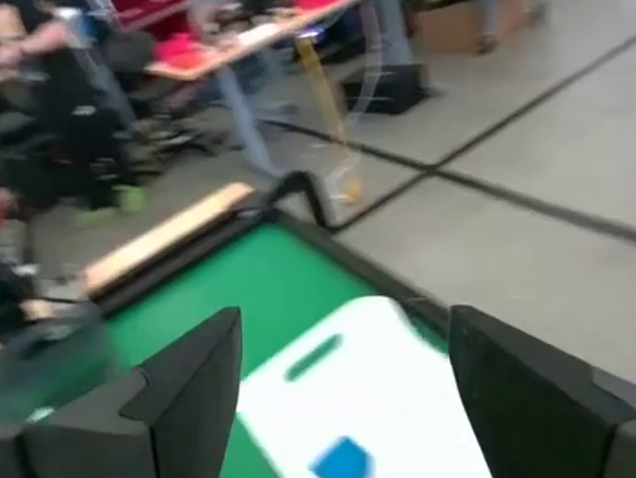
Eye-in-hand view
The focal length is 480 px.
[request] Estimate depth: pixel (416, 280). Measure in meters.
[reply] 1.746 m
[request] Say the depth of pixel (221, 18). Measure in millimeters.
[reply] 2372 mm
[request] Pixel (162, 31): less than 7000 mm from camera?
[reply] Yes
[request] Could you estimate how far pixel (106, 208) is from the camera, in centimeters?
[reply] 326.6 cm
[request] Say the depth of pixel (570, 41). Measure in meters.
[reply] 3.064 m
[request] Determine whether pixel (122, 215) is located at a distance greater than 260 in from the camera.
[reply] No
